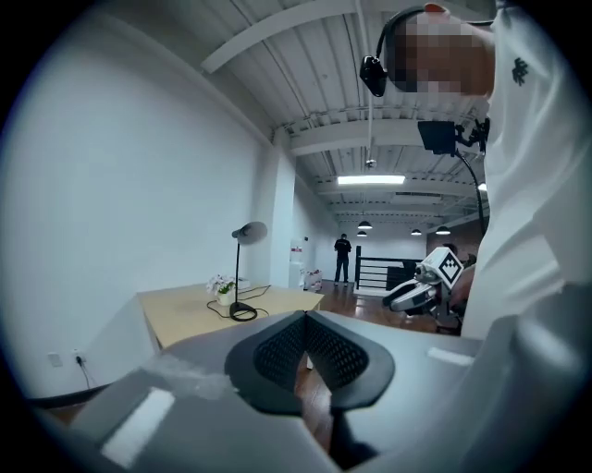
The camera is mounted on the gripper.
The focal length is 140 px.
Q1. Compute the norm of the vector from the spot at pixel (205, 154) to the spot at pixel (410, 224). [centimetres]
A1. 505.2 centimetres

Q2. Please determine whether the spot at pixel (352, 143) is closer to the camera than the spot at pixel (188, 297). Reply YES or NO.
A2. NO

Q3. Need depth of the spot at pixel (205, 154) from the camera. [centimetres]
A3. 101.6 centimetres

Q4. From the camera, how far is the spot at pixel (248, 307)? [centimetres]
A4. 72.3 centimetres

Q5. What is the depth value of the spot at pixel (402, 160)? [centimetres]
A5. 208.0 centimetres

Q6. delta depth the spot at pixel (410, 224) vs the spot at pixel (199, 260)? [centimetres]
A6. 259.1 centimetres

